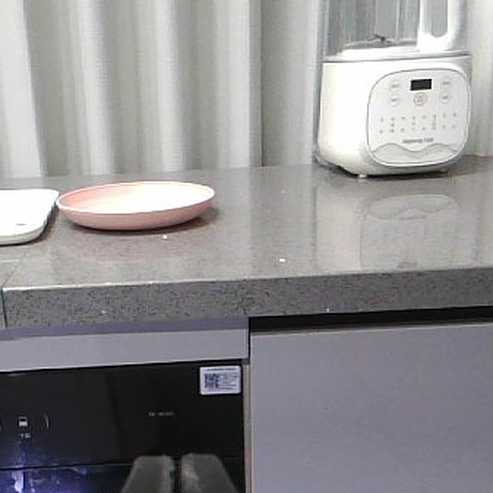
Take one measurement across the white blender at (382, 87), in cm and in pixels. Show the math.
Real span ≈ 21.3 cm
Edge pixels: (321, 87), (468, 87)
Span in the image = 468 - 321 = 147 px
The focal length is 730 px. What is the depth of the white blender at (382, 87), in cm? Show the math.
Distance from the camera = focal length * real span / span in the image = 730 * 21.3 / 147 = 105.8 cm
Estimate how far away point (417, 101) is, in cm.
101.4
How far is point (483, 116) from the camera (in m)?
1.22
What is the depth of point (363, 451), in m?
0.74
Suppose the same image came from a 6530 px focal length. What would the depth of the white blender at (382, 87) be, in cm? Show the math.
Distance from the camera = focal length * real span / span in the image = 6530 * 21.3 / 147 = 946.2 cm
